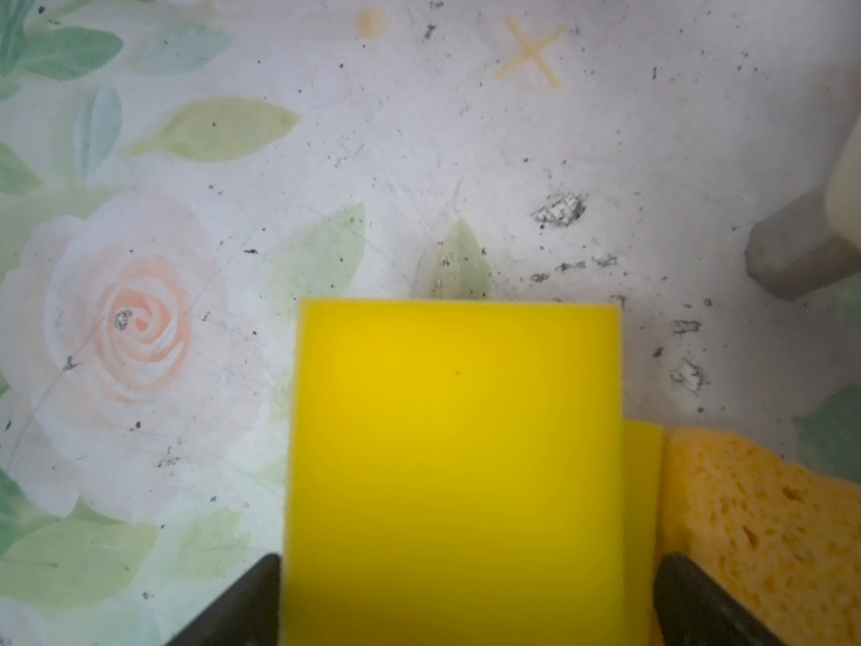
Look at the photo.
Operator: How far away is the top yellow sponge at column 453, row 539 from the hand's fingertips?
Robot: The top yellow sponge at column 453, row 539 is 0.8 inches away.
